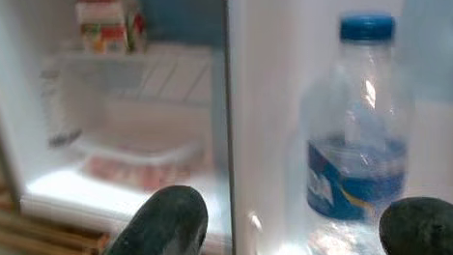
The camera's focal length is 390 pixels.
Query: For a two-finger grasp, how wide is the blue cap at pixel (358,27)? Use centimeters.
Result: Just about 1.3 cm.
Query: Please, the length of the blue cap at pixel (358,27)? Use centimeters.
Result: Estimated 2.6 cm.
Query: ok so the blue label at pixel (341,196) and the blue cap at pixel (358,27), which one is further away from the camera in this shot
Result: I think the blue label.
